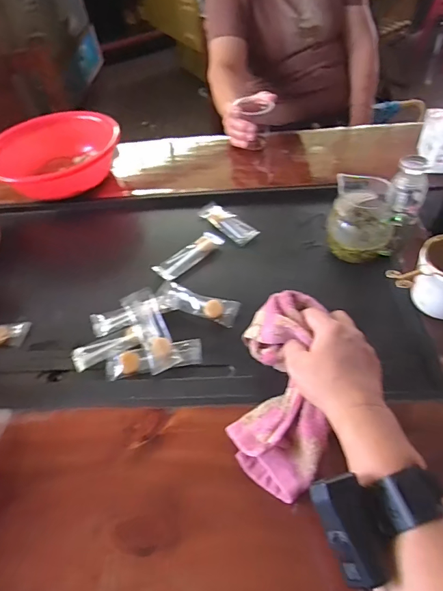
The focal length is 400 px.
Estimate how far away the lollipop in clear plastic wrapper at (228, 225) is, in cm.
64.5
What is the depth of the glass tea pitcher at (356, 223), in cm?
56.2
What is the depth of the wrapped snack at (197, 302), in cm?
52.9
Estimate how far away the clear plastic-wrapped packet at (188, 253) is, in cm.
59.5
